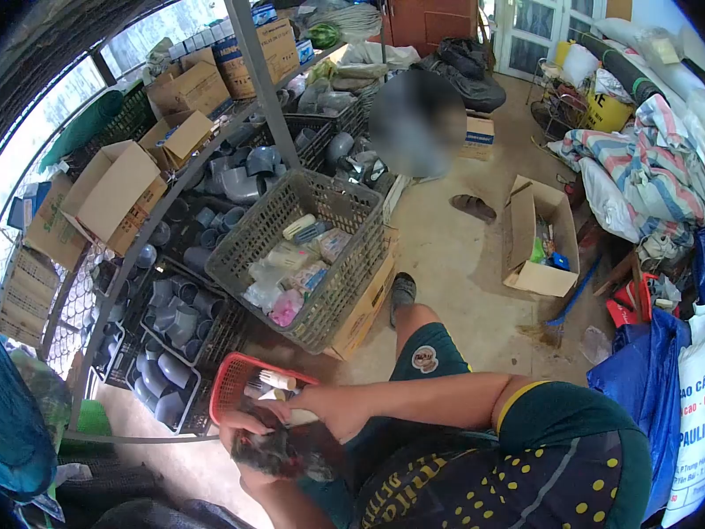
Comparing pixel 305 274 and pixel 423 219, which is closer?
pixel 305 274

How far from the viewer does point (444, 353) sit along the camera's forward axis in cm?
57.5

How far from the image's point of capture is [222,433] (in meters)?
0.24

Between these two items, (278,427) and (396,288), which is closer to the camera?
(278,427)

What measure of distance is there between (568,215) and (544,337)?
1.943 feet

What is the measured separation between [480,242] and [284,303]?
1031 mm

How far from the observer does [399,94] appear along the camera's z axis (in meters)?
1.53

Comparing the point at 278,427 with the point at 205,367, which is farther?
the point at 205,367

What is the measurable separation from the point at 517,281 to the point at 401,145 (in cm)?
99.4

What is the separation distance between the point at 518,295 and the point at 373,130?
1.21 m

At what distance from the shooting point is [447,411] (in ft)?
1.11

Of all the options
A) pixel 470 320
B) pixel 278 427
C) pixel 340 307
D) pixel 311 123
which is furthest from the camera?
pixel 311 123

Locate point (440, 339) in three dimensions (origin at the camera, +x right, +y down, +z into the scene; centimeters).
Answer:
(21.0, 17.8, 60.7)

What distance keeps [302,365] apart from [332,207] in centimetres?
71.8

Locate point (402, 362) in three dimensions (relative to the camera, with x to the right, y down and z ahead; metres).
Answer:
(0.119, 0.231, 0.607)

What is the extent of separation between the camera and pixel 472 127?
4.835ft

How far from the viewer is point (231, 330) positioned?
1.02 meters

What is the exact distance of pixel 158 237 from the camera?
1.08 m

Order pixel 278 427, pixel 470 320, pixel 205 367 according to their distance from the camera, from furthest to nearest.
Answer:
pixel 470 320 → pixel 205 367 → pixel 278 427

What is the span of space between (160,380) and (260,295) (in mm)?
606

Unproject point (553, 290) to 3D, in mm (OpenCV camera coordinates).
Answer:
(910, 111, 976)

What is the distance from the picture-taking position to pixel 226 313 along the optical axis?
96.9 centimetres

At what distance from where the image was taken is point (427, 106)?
5.020ft
